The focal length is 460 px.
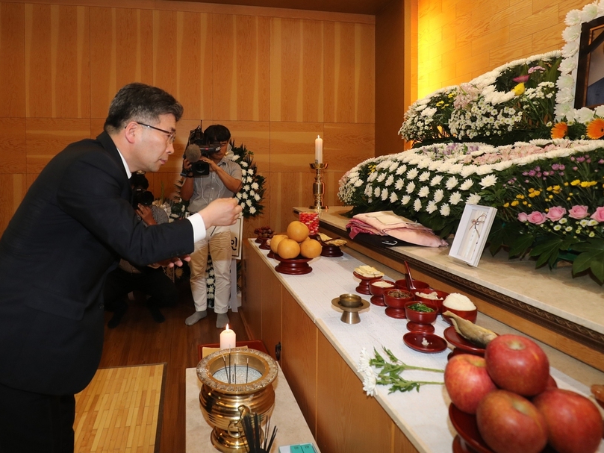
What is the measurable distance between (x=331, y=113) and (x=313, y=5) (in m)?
1.21

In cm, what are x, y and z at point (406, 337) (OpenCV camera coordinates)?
(31, 33, 136)

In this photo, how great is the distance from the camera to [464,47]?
13.4ft

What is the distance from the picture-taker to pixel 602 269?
1.21 metres

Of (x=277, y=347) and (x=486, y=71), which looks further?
(x=486, y=71)

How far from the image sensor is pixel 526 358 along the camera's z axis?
2.52 feet

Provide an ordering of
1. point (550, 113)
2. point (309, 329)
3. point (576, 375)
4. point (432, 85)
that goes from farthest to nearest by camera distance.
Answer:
1. point (432, 85)
2. point (550, 113)
3. point (309, 329)
4. point (576, 375)

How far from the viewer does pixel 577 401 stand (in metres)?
0.73

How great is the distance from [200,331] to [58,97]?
3069 mm

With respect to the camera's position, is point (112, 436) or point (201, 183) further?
point (201, 183)

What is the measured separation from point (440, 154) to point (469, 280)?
979mm

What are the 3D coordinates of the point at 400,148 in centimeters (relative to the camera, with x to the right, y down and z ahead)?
(108, -86, 503)

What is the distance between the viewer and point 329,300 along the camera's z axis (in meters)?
1.86

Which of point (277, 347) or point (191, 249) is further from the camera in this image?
point (277, 347)

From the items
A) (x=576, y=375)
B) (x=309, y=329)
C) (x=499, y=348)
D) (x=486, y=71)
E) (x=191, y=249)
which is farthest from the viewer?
(x=486, y=71)

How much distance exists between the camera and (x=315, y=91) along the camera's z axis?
5471 mm

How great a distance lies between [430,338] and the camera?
4.42 feet

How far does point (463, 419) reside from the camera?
848 mm

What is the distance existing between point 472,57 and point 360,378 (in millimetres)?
3600

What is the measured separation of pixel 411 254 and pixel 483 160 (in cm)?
49

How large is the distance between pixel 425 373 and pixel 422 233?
0.97m

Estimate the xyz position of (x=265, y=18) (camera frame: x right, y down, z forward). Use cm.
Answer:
(-42, -238, 528)

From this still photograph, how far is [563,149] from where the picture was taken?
148 cm
